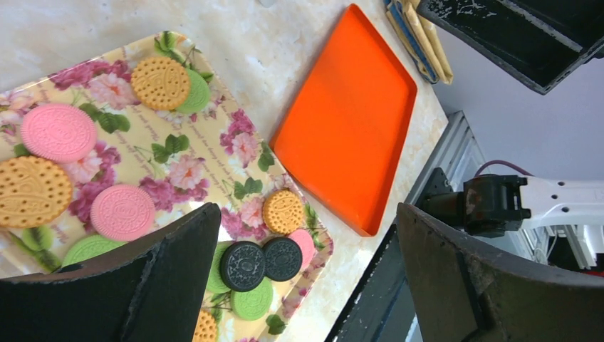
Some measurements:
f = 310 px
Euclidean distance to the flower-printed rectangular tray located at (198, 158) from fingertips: 18 cm
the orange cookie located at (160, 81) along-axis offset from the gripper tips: 15 cm
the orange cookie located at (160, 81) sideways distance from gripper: left: 13 cm
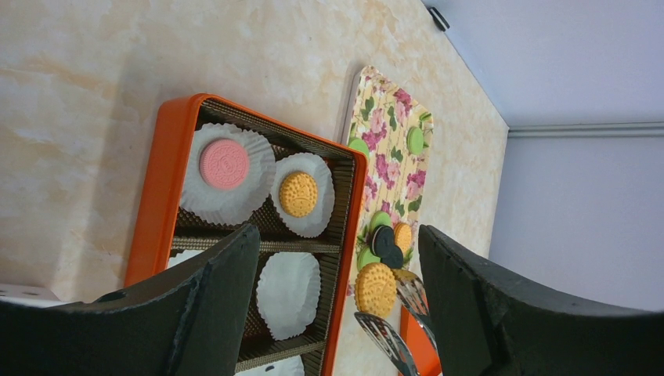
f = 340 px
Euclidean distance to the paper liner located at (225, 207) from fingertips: 18 cm
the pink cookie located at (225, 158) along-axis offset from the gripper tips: 13 cm
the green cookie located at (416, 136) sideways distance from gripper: right: 13 cm
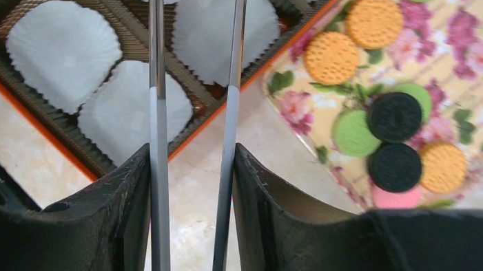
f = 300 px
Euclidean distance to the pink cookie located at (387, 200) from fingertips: 24 cm
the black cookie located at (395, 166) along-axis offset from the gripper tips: 5 cm
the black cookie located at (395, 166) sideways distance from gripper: right: 18 cm
